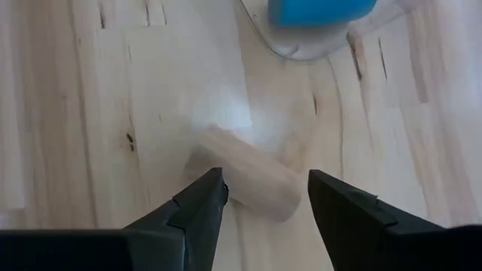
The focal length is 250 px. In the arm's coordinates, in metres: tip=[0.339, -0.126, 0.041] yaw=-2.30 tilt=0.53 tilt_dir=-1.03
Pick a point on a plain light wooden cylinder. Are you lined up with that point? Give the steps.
Plain light wooden cylinder: at (263, 184)
Going straight down, the gripper lands at: (253, 176)
Error right in the picture ≈ 0.005 m
Error up in the picture ≈ -0.005 m
Picture right, in the arm's axes = (cos(yaw), sin(yaw)) = (cos(-2.30), sin(-2.30)) = (-0.666, -0.746)
Picture up, in the arm's axes = (-sin(yaw), cos(yaw)) = (0.746, -0.666)
Move = error right · picture right + error up · picture up = 0.005 · (-0.666, -0.746) + (-0.005) · (0.746, -0.666) = (-0.007, 0.000) m
Goal = tip + move = (0.339, -0.126) + (-0.007, 0.000) = (0.332, -0.126) m
Distance to move = √((-0.007)² + 0.000²) = 0.007 m
Lined up (within 0.02 m)? 0.007 < 0.02, so yes
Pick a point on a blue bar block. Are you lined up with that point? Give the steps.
Blue bar block: at (295, 13)
Going straight down, the gripper lands at: (253, 176)
Error right in the picture ≈ 0.020 m
Error up in the picture ≈ 0.092 m
Picture right, in the arm's axes = (cos(yaw), sin(yaw)) = (cos(-2.30), sin(-2.30)) = (-0.666, -0.746)
Picture up, in the arm's axes = (-sin(yaw), cos(yaw)) = (0.746, -0.666)
Move = error right · picture right + error up · picture up = 0.020 · (-0.666, -0.746) + 0.092 · (0.746, -0.666) = (0.055, -0.076) m
Goal = tip + move = (0.339, -0.126) + (0.055, -0.076) = (0.394, -0.202) m
Distance to move = √(0.055² + (-0.076)²) = 0.094 m
Lined up (within 0.02 m)? 0.094 ≥ 0.02, so no
